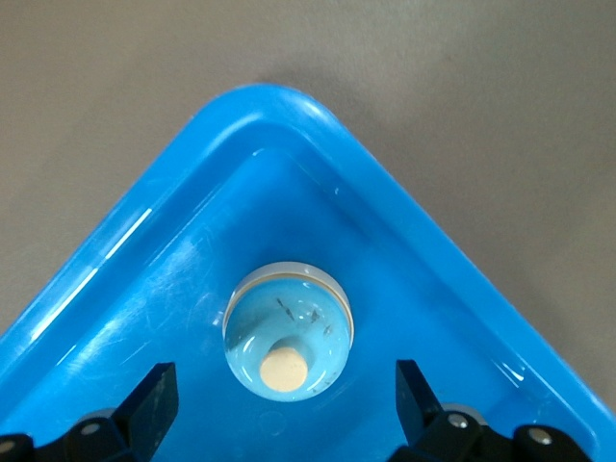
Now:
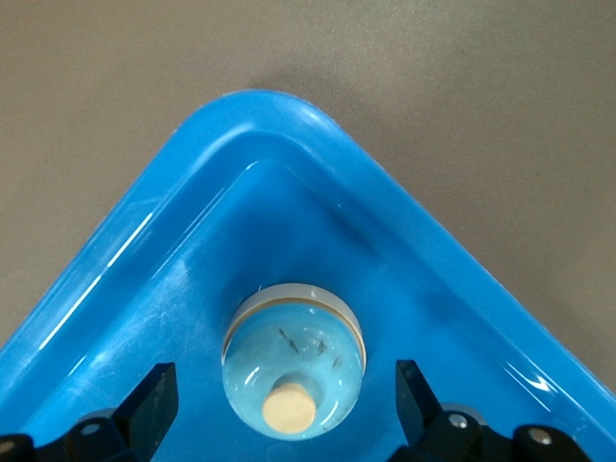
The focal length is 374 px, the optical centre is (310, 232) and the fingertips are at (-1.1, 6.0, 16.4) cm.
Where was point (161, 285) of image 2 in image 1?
[169, 259]
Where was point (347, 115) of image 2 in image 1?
[345, 111]
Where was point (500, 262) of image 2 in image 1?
[479, 250]
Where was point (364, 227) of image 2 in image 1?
[357, 213]
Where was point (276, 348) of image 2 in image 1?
[273, 316]
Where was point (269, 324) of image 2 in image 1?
[268, 296]
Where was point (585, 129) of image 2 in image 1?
[555, 132]
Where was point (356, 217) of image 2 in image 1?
[350, 203]
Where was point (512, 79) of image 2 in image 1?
[492, 85]
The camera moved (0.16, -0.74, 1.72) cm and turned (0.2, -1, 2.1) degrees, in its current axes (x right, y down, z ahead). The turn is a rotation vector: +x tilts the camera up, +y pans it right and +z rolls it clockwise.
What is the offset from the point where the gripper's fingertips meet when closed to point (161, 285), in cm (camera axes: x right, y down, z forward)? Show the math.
Match in image 1: (169, 259)
Lens distortion: small
Corrected for the turn = (169, 259) rotated by (-0.2, 1, -2.1) degrees = (177, 265)
Shift in y = 265 - 285 = -20 px
Pixels from centre = 265 - 232 = 33 px
Depth = (focal length * move down - pixels from centre * move ahead) / shift = (374 * (-0.74) - 33 * 1.72) / (-20) = (-276.76 - 56.76) / (-20) = -333.52 / (-20) = 16.7 cm
Right of the camera = (x - centre x) * depth / focal length = (161 - 310) * 16.7 / 374 = -6.7 cm
Down from the camera = (y - centre y) * depth / focal length = (285 - 232) * 16.7 / 374 = 2.4 cm
From the fingertips = (right, down, depth) - fingertips = (-6.7, 2.4, 16.7) - (-1.1, 6.0, 16.4) = (-5.6, -3.6, 0.3) cm
Between the fingers? no
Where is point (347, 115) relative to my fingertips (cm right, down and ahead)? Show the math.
Match in image 1: (345, 111)
Lens distortion: small
Corrected for the turn = (345, 111) rotated by (-0.2, 1, -2.1) degrees = (347, 111)
Shift in y = 111 - 115 = -4 px, too small to triangulate
Depth by eye ~ 15.2 cm
Right of the camera = (x - centre x) * depth / focal length = (347 - 310) * 15.2 / 374 = 1.5 cm
Down from the camera = (y - centre y) * depth / focal length = (115 - 232) * 15.2 / 374 = -4.8 cm
From the fingertips = (right, down, depth) - fingertips = (1.5, -4.8, 15.2) - (-1.1, 6.0, 16.4) = (2.6, -10.8, -1.2) cm
Between the fingers? no
